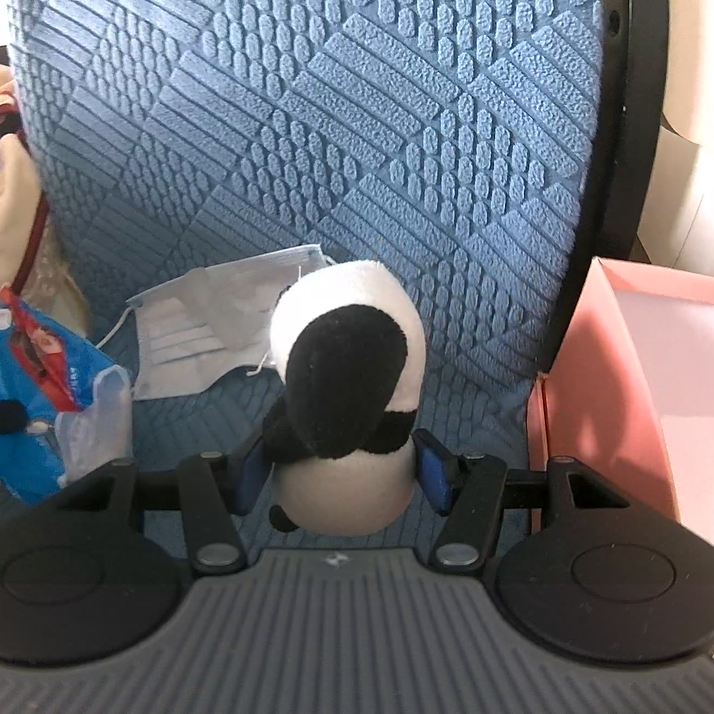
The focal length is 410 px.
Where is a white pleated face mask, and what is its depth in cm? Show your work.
Location: (202, 325)
Edges: (216, 265), (238, 366)
Size in pixels = √((238 - 216)² + (366 - 265)²) = 103 px
True size ≈ 7.0 cm
Depth = focal length · true size / size in pixels = 410 · 7.0 / 103 = 27.9 cm
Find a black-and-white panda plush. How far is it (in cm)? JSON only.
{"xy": [349, 350], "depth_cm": 9.2}
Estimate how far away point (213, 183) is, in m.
0.222
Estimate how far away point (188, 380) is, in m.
0.277
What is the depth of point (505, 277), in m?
0.201
